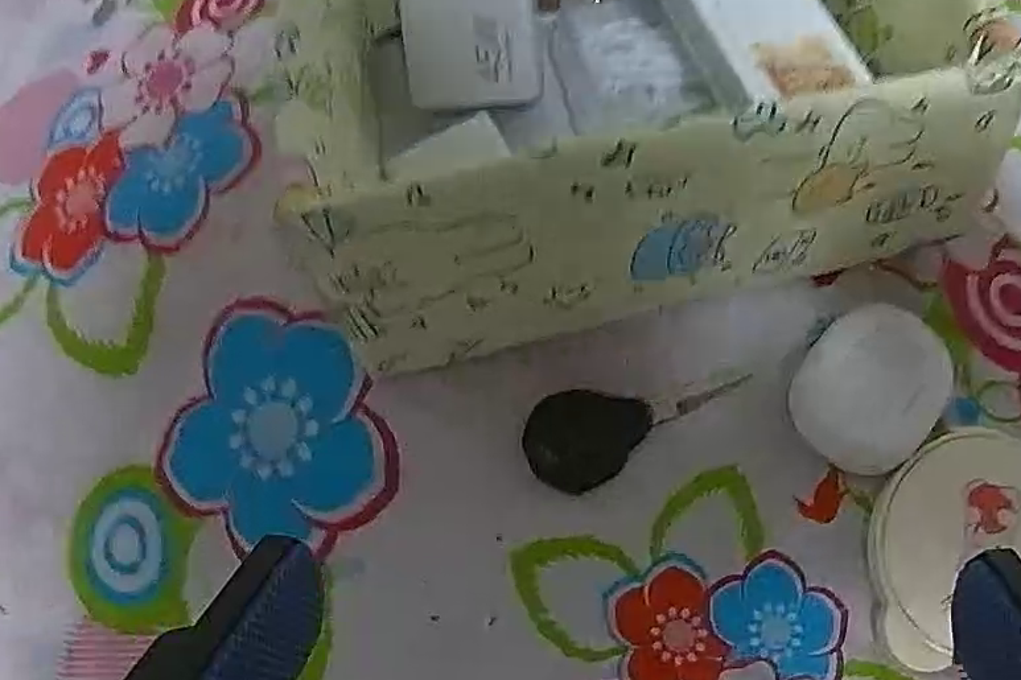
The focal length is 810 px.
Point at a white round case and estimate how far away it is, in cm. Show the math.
Position in the image: (869, 388)
Edges: (817, 339), (926, 438)
Span in pixels = sqrt((926 - 817)^2 + (438 - 339)^2) = 147 px
Real span ≈ 4.7 cm
Distance = focal length * real span / span in pixels = 810 * 4.7 / 147 = 25.9 cm
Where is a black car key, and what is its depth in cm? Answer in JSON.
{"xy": [585, 437], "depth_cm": 24.5}
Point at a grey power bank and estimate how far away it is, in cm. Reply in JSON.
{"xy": [473, 32], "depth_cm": 26.0}
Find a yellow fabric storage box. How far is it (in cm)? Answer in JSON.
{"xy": [651, 217], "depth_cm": 20.1}
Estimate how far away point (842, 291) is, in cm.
27.4
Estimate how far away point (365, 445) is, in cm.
24.5
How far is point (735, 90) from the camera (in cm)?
24.1
